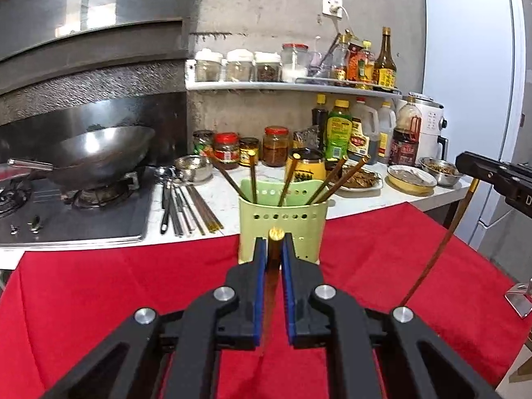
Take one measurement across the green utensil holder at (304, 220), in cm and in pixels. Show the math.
Actual span ≈ 13.1 cm
Edges: (240, 221), (324, 221)
Apparent span = 324 - 240 = 84 px
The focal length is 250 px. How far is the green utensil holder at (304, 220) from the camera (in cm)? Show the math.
Depth = focal length × actual span / apparent span = 250 × 13.1 / 84 = 39.0 cm
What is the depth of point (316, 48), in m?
0.741
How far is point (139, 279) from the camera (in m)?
0.358
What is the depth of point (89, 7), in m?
0.466
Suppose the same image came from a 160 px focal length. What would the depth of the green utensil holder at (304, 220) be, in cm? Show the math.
Depth = focal length × actual span / apparent span = 160 × 13.1 / 84 = 25.0 cm
